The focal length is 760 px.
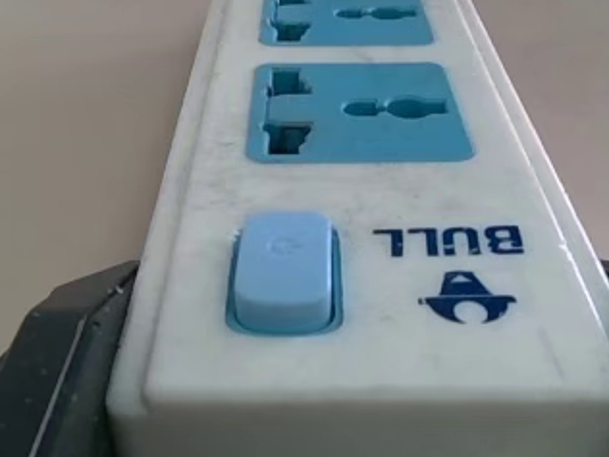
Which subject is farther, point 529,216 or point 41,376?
point 529,216

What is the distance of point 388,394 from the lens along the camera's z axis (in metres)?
0.075

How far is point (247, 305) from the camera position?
81mm

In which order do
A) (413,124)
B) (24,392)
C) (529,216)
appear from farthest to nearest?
(413,124) → (529,216) → (24,392)

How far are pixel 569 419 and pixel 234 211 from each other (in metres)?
0.048

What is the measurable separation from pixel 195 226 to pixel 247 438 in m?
0.031

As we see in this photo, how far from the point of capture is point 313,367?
0.254 feet

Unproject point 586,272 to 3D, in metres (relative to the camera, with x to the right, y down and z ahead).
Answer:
(0.033, 0.005, 0.090)

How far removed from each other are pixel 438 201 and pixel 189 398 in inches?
1.71

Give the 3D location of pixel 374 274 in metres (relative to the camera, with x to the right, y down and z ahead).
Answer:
(0.008, 0.005, 0.088)

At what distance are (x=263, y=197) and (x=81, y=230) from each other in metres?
0.062

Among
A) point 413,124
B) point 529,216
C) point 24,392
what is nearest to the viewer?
point 24,392

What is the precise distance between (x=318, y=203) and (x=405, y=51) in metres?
0.053

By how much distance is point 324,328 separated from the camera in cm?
8.2

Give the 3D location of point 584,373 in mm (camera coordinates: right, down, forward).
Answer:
(28, 15, 77)

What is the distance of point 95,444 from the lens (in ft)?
0.240

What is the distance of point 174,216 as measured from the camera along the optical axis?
101 mm

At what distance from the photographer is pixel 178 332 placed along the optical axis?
8.1 cm

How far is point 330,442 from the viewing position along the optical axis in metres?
0.078

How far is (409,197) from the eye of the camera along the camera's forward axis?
101mm

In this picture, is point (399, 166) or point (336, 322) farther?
point (399, 166)

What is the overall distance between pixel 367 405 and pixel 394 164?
1.69 inches
